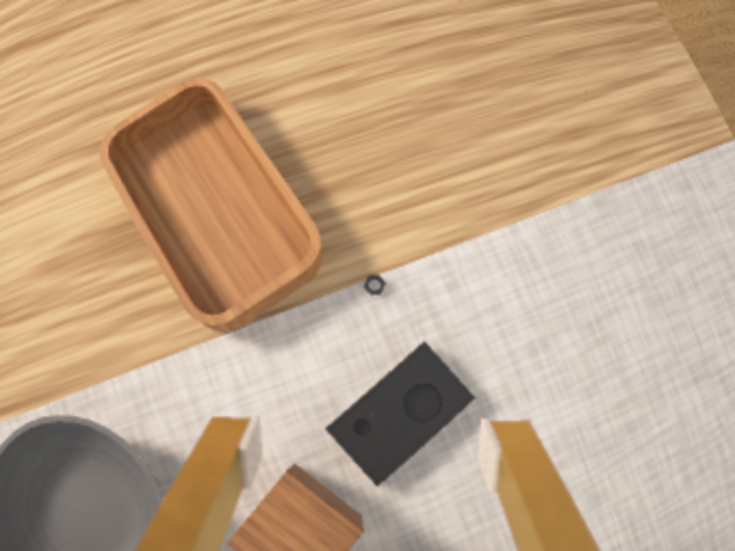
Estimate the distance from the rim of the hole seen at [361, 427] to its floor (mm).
about 4 millimetres
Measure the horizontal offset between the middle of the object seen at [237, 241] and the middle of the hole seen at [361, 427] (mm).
about 137 millimetres
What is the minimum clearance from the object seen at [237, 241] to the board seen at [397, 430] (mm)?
about 61 millimetres
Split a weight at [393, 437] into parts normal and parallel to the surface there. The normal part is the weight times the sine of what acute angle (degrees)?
about 90°
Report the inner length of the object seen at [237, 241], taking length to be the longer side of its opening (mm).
about 115 millimetres
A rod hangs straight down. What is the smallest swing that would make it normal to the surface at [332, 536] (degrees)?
about 0°
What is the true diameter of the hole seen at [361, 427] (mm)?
about 8 millimetres
